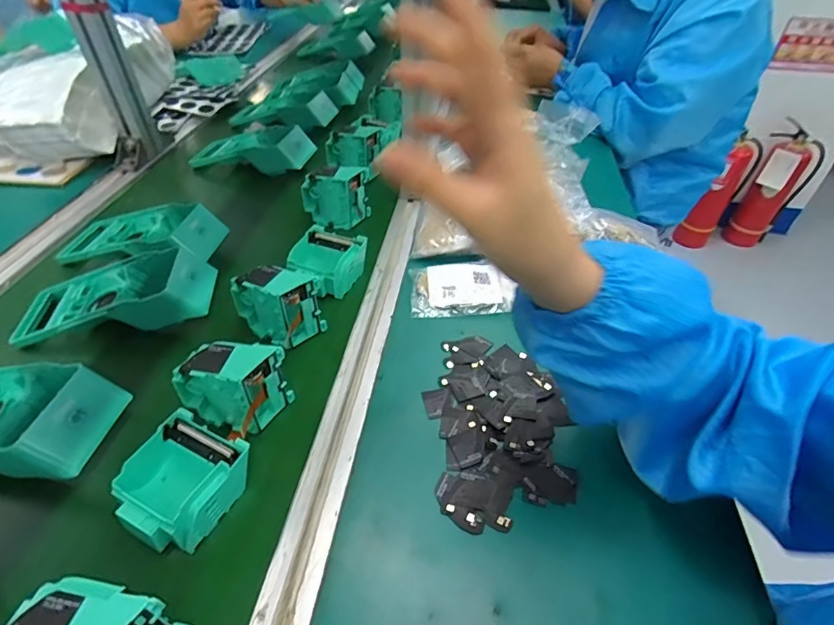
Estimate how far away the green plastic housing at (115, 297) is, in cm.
47.3
